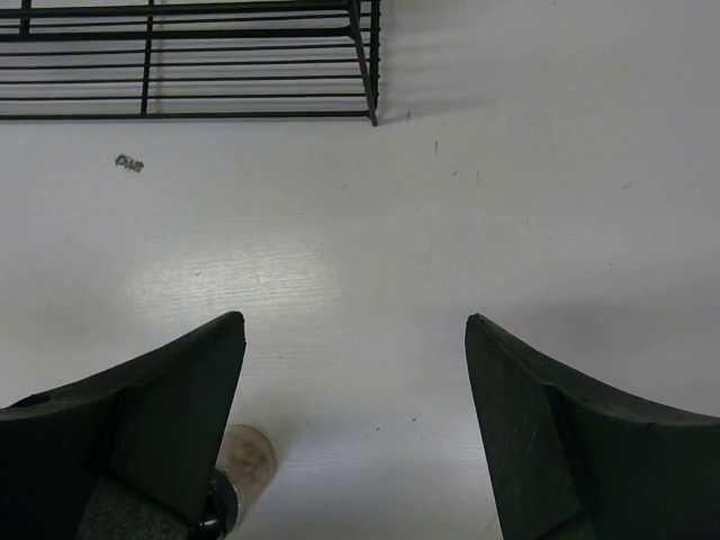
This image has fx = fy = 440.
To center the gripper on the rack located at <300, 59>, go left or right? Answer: left
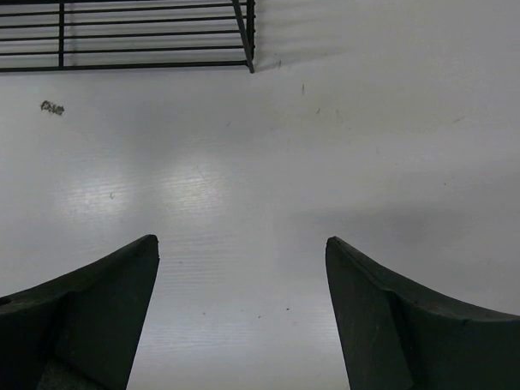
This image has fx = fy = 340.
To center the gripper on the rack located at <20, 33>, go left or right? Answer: left
